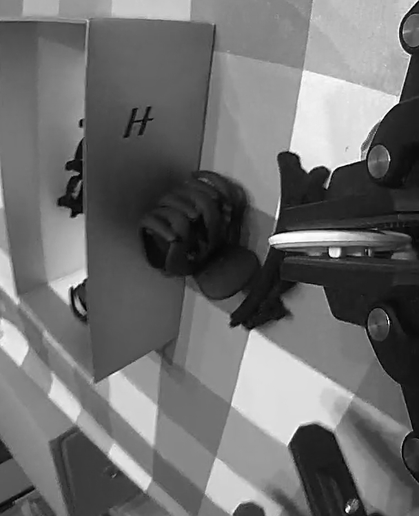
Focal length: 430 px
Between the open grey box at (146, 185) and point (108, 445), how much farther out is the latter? 9.6 inches
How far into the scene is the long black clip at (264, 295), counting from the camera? 7.5 inches
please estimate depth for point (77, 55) 8.7 inches
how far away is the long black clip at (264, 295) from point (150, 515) 33.4 inches
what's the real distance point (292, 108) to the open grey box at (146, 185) 2.8 inches
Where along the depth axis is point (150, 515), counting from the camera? 32.0 inches
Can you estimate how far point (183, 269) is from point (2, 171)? 5.0 inches
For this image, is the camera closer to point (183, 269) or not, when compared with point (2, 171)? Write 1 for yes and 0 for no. 1
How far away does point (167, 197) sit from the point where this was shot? 6.8 inches
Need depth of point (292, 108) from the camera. 6.2 inches
